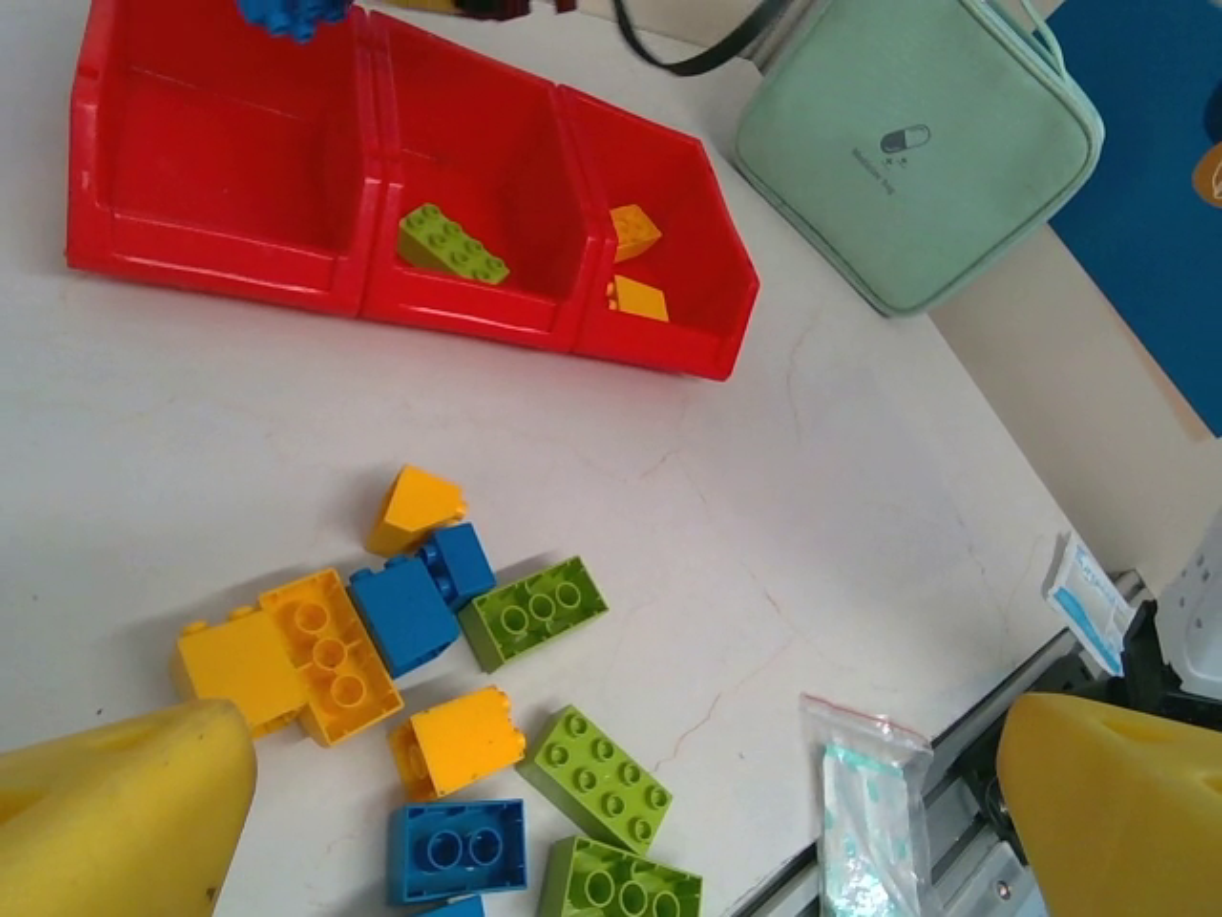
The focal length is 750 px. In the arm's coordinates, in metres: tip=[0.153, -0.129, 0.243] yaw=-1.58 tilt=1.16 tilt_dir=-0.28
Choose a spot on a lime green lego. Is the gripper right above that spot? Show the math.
Lime green lego: at (453, 247)
Spot straight below the gripper: (278, 906)
Gap right in the image ≈ 0.010 m
Gap up in the image ≈ 0.327 m
Image right, in the arm's axes = (cos(yaw), sin(yaw)) = (cos(-1.58), sin(-1.58)) = (-0.009, -1.000)
Image up, in the arm's axes = (-sin(yaw), cos(yaw)) = (1.000, -0.009)
Move = gap right × image right + gap up × image up = 0.010 × (-0.009, -1.000) + 0.327 × (1.000, -0.009) = (0.327, -0.013) m
Target = tip + move = (0.153, -0.129) + (0.327, -0.013) = (0.480, -0.142) m
Distance to move = √(0.327² + (-0.013)²) = 0.327 m
Lined up (within 0.02 m)? 0.327 ≥ 0.02, so no
